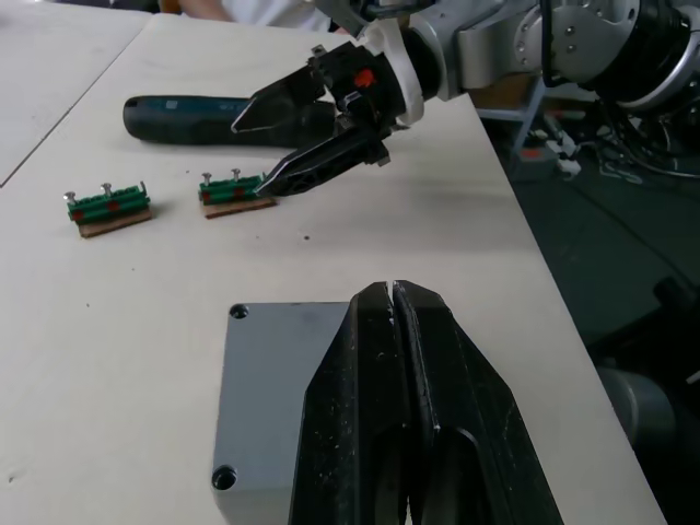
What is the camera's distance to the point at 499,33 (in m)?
0.244

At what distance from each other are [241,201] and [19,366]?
6.28 inches

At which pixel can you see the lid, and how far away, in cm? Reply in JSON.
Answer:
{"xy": [275, 383], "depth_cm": 16.0}

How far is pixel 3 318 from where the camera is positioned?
228 millimetres

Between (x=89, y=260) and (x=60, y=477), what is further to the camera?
(x=89, y=260)

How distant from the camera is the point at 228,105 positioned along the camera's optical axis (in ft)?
1.120

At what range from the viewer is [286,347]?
17.1cm

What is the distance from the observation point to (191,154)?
348mm

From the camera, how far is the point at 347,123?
0.826 feet

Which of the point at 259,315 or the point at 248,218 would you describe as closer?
the point at 259,315

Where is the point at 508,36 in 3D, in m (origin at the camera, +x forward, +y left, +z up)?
(0.247, -0.091, 0.131)

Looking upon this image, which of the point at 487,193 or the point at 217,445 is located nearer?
the point at 217,445

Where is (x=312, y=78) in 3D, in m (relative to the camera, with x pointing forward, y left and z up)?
(0.280, 0.025, 0.120)

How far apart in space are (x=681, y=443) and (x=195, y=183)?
1.454ft

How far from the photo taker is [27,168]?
0.315 metres

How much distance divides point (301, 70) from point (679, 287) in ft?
1.878

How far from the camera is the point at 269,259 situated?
27.5cm

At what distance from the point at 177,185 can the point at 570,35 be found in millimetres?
276
